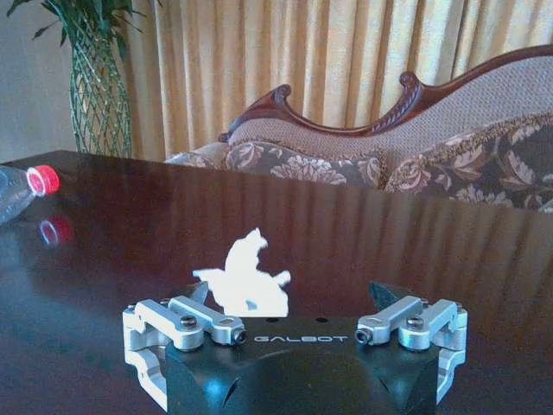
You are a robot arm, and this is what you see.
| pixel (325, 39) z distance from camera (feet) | 6.5 |
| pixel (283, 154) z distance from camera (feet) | 4.8 |
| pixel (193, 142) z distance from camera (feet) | 8.1 |
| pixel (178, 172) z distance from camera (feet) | 1.7 |
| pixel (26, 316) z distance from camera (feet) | 0.7 |
